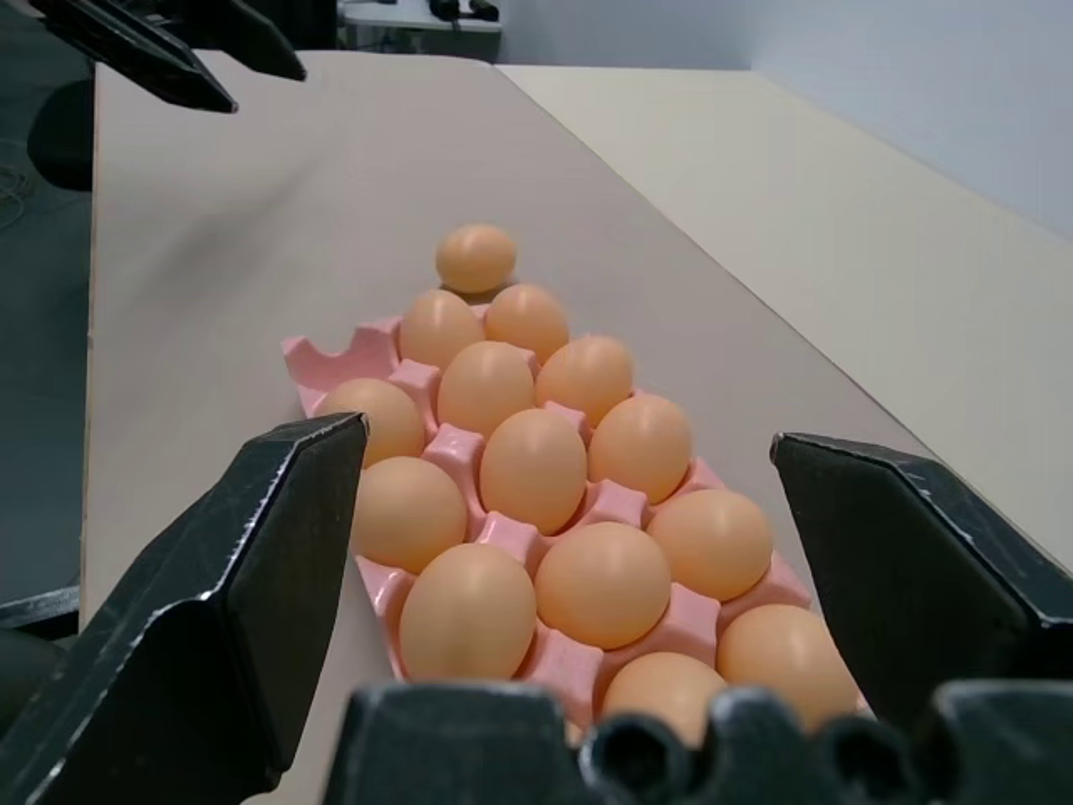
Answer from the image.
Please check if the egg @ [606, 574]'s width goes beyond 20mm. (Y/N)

Y.

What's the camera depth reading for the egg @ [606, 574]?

About 198mm from the camera.

